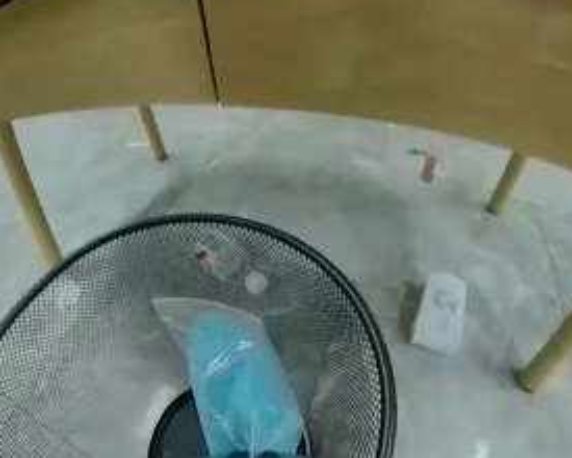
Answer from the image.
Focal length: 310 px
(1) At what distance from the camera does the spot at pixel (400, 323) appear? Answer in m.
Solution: 0.449
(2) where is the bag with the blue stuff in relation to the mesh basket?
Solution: above the basket, held over its opening
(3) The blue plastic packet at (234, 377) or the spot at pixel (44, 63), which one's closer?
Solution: blue plastic packet at (234, 377)
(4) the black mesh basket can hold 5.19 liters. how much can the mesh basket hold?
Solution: the mesh basket can hold 5.19 liters.
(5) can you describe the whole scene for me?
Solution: the camera is looking down at a shiny grey floor with pale wooden furniture on round legs across the top. a round black mesh basket sits at the lower left, with a clear bag of something blue over it. a white box-like item and a small red scrap are lying on the floor off to the right.
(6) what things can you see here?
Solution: there's a black mesh basket, a clear bag with something blue in it, a white box-like item, some wooden furniture with round legs, and a few bits of litter on a grey floor.
